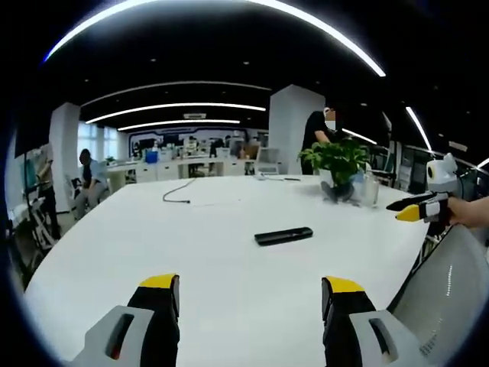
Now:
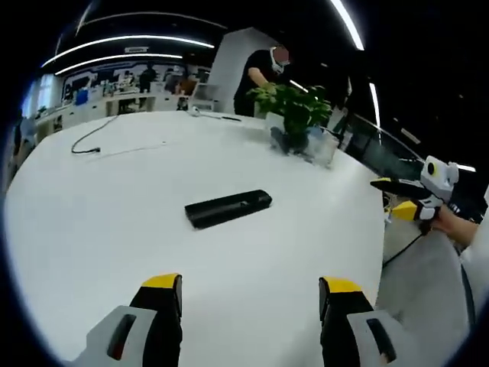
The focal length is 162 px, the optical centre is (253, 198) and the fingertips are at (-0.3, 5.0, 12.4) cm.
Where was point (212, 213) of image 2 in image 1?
[271, 239]
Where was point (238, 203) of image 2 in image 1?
[288, 234]
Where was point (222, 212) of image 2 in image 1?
[278, 238]
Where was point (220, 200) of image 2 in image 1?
[277, 232]
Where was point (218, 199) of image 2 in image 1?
[276, 232]
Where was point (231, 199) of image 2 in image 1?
[285, 232]
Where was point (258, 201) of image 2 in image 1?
[302, 233]
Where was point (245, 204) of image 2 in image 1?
[293, 235]
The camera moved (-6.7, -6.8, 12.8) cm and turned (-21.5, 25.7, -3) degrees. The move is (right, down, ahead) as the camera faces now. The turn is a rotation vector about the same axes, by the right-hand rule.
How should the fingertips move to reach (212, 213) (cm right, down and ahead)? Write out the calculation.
Same point in image 1: (271, 239)
Lens distortion: small
Without the rotation = (271, 239) rotated by (21.5, -25.7, 3) degrees = (195, 176)
Shift in y = 176 - 213 = -37 px
Pixels from centre = 176 - 198 = -22 px
Depth = (focal length * move down - pixels from centre * move ahead) / shift = (162 * (-6.8) - (-22) * 12.8) / (-37) = (-1101.6 - (-281.6)) / (-37) = -820 / (-37) = 22.2 cm
Right of the camera ≈ -5.7 cm
Down from the camera ≈ 2.2 cm
From the fingertips = (right, down, depth) - fingertips = (-5.7, 2.2, 22.2) - (-0.3, 5.0, 12.4) = (-5.4, -2.8, 9.8) cm
Between the fingers? no
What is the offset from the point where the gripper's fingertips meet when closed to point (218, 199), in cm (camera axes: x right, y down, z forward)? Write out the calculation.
Same point in image 1: (276, 232)
Lens distortion: small
Without the rotation = (276, 232) rotated by (21.5, -25.7, 3) degrees = (201, 169)
Shift in y = 169 - 199 = -30 px
Pixels from centre = 169 - 198 = -29 px
Depth = (focal length * move down - pixels from centre * move ahead) / shift = (162 * (-6.8) - (-29) * 12.8) / (-30) = (-1101.6 - (-371.2)) / (-30) = -730.4 / (-30) = 24.3 cm
Right of the camera ≈ -5.4 cm
Down from the camera ≈ 0.3 cm
From the fingertips = (right, down, depth) - fingertips = (-5.4, 0.3, 24.3) - (-0.3, 5.0, 12.4) = (-5.1, -4.7, 11.9) cm
Between the fingers? no
